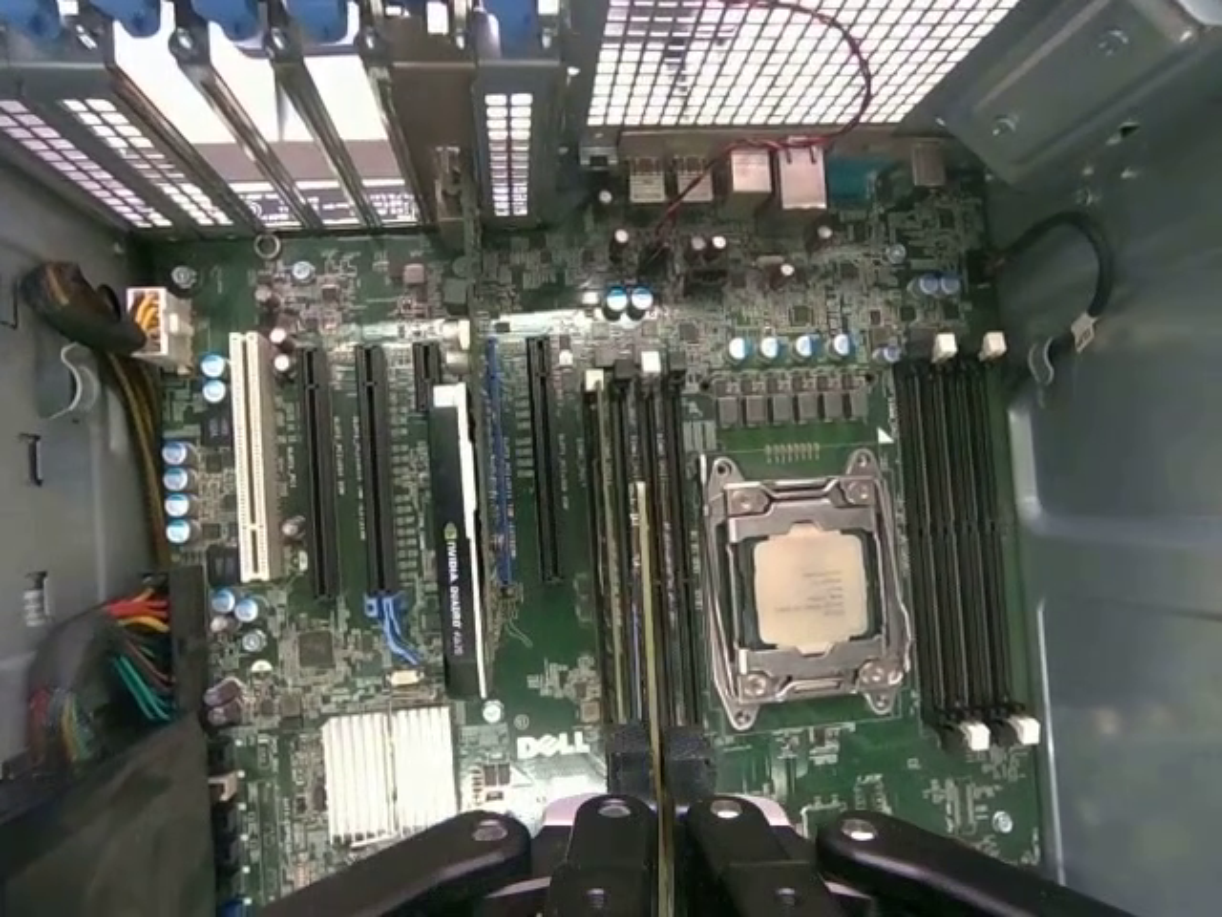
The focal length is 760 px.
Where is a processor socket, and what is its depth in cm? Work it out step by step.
Location: (804, 589)
Opposite edges: (792, 480), (816, 697)
Span in the image = √((816 − 792)² + (697 − 480)²) = 218 px
True span ≈ 8.3 cm
Distance from the camera = focal length × true span / span in the image = 760 × 8.3 / 218 = 28.9 cm
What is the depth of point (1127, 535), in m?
0.251
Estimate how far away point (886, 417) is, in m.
0.299
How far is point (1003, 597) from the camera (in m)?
0.298
